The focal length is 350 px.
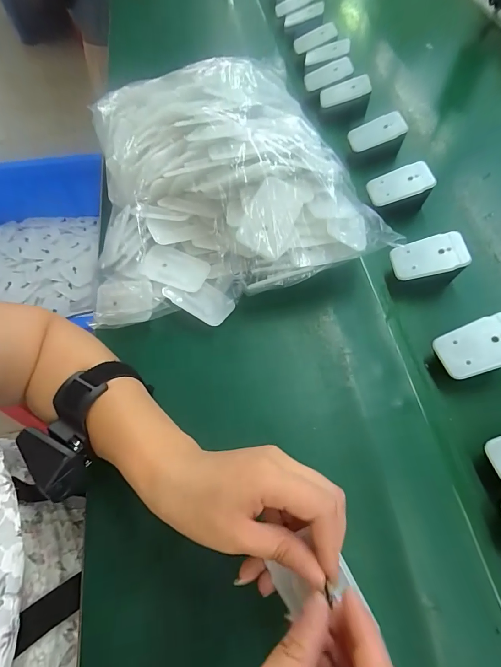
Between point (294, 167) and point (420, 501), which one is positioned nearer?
point (420, 501)

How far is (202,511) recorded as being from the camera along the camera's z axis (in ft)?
0.668

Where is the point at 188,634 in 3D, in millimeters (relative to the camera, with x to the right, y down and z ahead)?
(-44, 214, 248)

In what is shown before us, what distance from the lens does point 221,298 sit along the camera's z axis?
366 mm

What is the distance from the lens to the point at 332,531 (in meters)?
0.188

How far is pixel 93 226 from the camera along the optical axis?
2.428 feet

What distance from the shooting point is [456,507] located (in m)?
0.281

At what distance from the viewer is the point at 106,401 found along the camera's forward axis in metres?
0.257

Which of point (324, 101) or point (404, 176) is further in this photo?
point (324, 101)

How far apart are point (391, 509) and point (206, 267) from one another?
0.280 meters

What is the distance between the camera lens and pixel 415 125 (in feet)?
1.543

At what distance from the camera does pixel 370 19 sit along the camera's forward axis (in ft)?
3.629

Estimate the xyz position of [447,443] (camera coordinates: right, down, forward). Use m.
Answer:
(0.167, 0.094, 0.297)

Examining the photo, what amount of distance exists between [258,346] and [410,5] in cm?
114.9

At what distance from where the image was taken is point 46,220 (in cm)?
73.7

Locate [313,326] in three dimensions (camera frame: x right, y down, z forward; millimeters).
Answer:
(63, -7, 349)

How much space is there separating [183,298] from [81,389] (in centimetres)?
13.2

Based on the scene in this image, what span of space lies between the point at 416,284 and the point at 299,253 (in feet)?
0.457

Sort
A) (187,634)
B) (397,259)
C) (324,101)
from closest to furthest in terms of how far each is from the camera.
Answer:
(187,634)
(397,259)
(324,101)

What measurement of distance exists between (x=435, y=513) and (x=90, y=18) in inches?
57.62

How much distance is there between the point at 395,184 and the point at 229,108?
0.656 ft

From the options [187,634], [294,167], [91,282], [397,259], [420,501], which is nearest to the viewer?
[187,634]

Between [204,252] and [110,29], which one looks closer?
[204,252]
